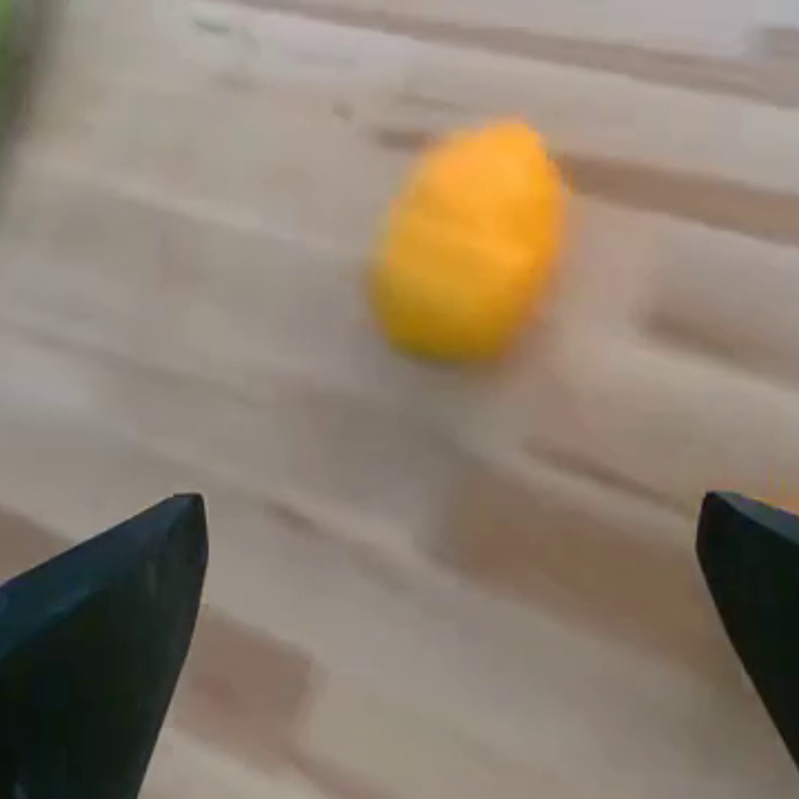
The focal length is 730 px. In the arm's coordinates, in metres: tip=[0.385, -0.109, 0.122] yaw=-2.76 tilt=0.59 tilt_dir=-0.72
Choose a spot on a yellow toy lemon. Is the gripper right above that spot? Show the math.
Yellow toy lemon: pixel (478, 211)
Going straight down, the gripper lands at: (550, 524)
Gap right in the picture ≈ -0.015 m
Gap up in the picture ≈ 0.092 m
Picture right, in the arm's axes = (cos(yaw), sin(yaw)) = (cos(-2.76), sin(-2.76)) = (-0.928, -0.372)
Picture up, in the arm's axes = (-sin(yaw), cos(yaw)) = (0.372, -0.928)
Move = gap right * picture right + gap up * picture up = -0.015 * (-0.928, -0.372) + 0.092 * (0.372, -0.928) = (0.048, -0.080) m
Target = tip + move = (0.385, -0.109) + (0.048, -0.080) = (0.433, -0.189) m
Length of the move = sqrt(0.048^2 + (-0.080)^2) = 0.093 m
Lined up (within 0.02 m)? 0.093 >= 0.02, so no
